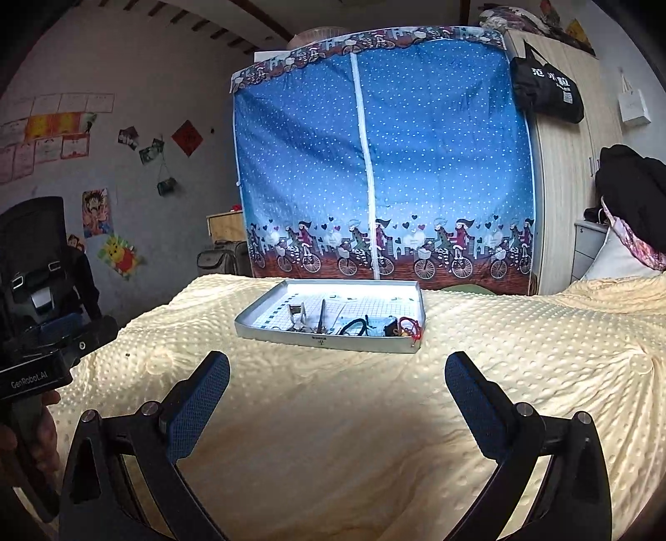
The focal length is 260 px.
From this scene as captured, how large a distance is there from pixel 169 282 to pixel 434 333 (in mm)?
2402

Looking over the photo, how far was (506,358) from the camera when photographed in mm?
313

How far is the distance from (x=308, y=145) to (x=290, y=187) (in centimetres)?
23.3

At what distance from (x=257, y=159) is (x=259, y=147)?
0.238ft

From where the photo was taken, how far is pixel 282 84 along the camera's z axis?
1080 mm

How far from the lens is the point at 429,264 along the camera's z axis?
108.8 cm

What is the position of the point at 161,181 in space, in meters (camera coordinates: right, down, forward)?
(-1.656, -0.952, 1.899)

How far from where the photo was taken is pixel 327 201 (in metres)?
1.17

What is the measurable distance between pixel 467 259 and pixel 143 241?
7.937ft

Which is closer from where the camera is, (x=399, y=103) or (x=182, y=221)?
(x=399, y=103)

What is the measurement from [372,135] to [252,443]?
1.16m

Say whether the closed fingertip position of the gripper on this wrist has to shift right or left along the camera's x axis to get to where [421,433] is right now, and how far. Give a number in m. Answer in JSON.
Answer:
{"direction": "right", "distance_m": 0.093}

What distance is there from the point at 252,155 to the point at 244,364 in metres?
1.27

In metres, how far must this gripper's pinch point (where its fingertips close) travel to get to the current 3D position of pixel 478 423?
0.08

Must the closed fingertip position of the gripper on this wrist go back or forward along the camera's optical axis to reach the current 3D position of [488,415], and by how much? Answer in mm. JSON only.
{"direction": "back", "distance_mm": 65}

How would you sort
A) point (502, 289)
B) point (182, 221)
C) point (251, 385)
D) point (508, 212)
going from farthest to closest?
point (182, 221) → point (502, 289) → point (508, 212) → point (251, 385)

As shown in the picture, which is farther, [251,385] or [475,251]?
[475,251]

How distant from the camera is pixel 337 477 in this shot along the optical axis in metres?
0.19

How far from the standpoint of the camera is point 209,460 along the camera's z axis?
192 mm

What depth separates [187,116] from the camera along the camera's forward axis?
201.5 cm

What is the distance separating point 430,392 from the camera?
295 mm

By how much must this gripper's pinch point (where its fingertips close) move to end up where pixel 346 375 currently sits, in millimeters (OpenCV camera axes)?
(17, 100, 220)

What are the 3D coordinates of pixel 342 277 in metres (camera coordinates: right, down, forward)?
(0.039, -0.016, 1.284)

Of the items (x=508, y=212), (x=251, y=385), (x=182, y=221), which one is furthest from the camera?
(x=182, y=221)

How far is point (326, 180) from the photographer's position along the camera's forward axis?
1.15 m

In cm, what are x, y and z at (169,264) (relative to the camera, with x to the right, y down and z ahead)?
(-157.7, -16.1, 207.2)
